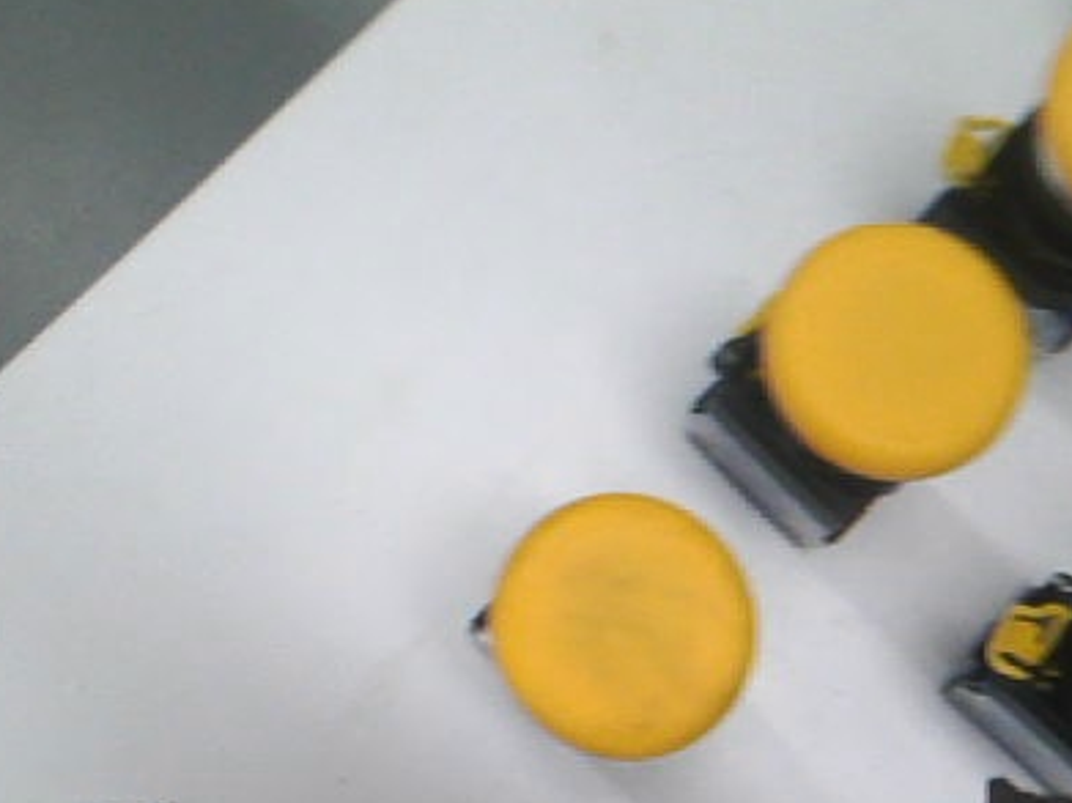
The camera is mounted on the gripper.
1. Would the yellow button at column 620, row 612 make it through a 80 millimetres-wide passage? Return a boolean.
true
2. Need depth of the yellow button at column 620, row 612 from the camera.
188 millimetres
